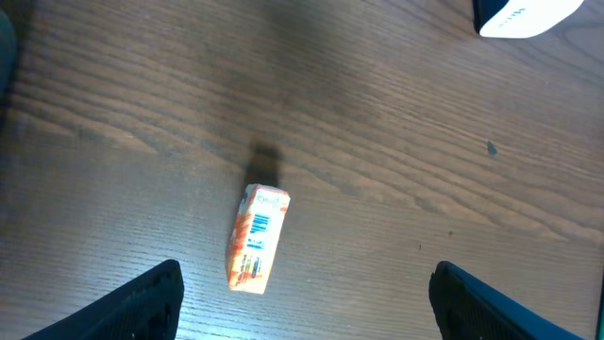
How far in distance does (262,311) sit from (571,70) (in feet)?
1.47

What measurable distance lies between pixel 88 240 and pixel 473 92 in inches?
15.35

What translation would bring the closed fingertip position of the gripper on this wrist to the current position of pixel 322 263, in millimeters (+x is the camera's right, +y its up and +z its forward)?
(17, -52, 185)

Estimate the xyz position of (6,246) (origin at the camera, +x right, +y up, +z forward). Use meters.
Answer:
(-0.217, -0.055, 0.221)

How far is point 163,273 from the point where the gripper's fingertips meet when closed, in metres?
0.04

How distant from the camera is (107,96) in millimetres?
242

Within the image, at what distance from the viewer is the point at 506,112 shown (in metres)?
0.34

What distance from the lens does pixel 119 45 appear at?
0.807 ft

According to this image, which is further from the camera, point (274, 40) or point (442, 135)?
point (442, 135)

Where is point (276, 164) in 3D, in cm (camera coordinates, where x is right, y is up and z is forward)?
(-2.5, 0.5, 27.4)

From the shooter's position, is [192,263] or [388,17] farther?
[388,17]

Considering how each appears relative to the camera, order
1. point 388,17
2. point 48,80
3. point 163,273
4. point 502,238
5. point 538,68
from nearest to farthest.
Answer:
point 163,273 < point 48,80 < point 388,17 < point 502,238 < point 538,68

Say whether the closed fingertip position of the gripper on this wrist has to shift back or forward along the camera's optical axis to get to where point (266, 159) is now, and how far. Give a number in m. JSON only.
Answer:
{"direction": "forward", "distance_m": 0.176}

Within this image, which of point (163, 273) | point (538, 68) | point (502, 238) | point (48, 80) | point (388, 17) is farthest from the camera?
point (538, 68)

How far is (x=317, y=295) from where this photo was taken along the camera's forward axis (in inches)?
10.93

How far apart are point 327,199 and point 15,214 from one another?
0.792 feet

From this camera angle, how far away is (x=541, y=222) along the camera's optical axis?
347mm

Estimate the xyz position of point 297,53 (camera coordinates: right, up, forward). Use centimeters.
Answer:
(-0.7, 10.8, 28.4)

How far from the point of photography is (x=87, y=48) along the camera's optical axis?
240 mm

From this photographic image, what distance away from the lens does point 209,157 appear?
26.0 cm

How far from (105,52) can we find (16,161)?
104mm

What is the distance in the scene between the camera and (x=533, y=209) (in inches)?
13.59

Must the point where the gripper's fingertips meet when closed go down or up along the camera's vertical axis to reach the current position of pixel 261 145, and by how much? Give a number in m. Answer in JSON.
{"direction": "up", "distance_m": 0.055}

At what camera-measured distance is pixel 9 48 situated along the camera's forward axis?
223mm

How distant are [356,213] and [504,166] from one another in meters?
0.18

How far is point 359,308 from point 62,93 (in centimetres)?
30.8
